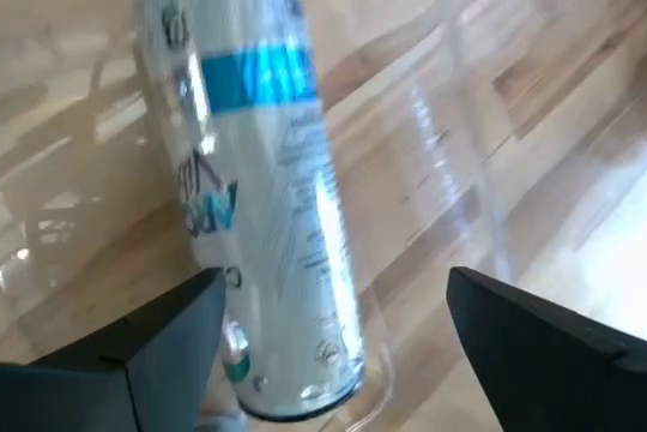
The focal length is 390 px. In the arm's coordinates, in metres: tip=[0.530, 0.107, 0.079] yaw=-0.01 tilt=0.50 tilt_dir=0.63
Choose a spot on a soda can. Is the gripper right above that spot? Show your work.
Soda can: pixel (262, 204)
Going straight down, the gripper lands at: (320, 272)
Error right in the image: about -0.017 m
Error up in the image: about 0.021 m
Image right, in the arm's axes = (cos(yaw), sin(yaw)) = (cos(-0.01), sin(-0.01)) = (1.000, -0.010)
Image up, in the arm's axes = (-sin(yaw), cos(yaw)) = (0.010, 1.000)
Move = error right * image right + error up * image up = -0.017 * (1.000, -0.010) + 0.021 * (0.010, 1.000) = (-0.017, 0.021) m
New position = tip + move = (0.530, 0.107) + (-0.017, 0.021) = (0.513, 0.128) m
Distance to move = sqrt((-0.017)^2 + 0.021^2) = 0.027 m
Lined up (within 0.02 m)? 0.027 >= 0.02, so no
